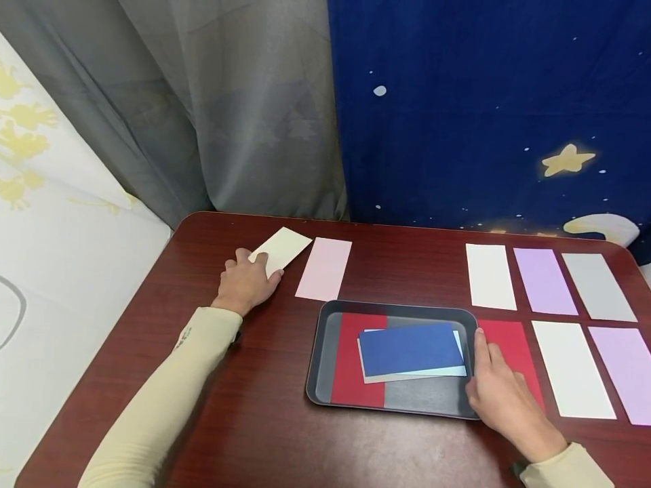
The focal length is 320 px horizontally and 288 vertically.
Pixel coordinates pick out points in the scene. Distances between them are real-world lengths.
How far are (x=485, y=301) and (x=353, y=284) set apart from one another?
0.815 feet

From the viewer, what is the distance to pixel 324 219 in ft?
2.441

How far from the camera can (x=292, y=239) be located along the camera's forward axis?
683 mm

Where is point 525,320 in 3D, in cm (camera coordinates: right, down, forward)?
(36.0, 15.3, 54.9)

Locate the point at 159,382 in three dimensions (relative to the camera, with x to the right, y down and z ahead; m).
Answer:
(-0.206, 0.192, 0.418)

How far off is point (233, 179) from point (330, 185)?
0.204 m

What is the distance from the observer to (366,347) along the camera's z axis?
541 mm

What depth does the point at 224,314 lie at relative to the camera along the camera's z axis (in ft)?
1.579

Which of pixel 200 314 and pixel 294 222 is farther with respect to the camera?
pixel 294 222

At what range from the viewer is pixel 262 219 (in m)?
0.752

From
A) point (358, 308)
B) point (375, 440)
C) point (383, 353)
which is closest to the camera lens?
point (375, 440)

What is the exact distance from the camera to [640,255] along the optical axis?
60.8 centimetres

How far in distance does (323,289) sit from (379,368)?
18.9cm

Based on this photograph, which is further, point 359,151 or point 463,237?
point 463,237

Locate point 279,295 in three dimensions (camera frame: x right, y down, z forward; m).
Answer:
(-0.086, 0.108, 0.618)

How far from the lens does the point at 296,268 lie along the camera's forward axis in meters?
0.653

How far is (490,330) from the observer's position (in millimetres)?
540

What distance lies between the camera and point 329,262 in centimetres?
66.1

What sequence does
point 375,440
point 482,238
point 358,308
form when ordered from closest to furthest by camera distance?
point 375,440 → point 358,308 → point 482,238

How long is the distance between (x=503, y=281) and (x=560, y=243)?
18.0cm

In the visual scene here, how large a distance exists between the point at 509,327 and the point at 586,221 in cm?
30.5

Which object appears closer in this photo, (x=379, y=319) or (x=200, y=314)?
(x=200, y=314)

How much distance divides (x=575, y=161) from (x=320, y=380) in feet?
1.905
